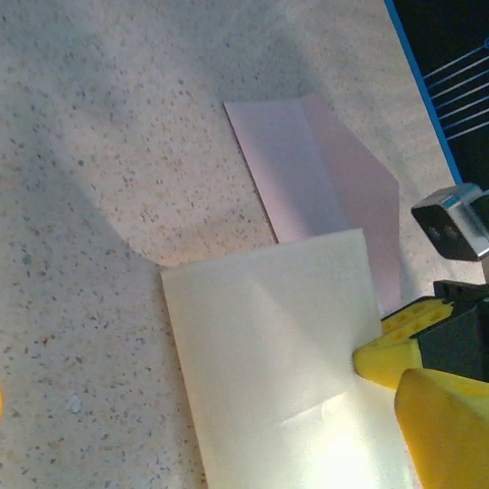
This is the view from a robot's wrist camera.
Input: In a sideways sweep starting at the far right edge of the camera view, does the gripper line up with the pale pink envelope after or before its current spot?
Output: Before.
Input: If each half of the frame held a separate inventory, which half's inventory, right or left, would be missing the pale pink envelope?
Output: Left.
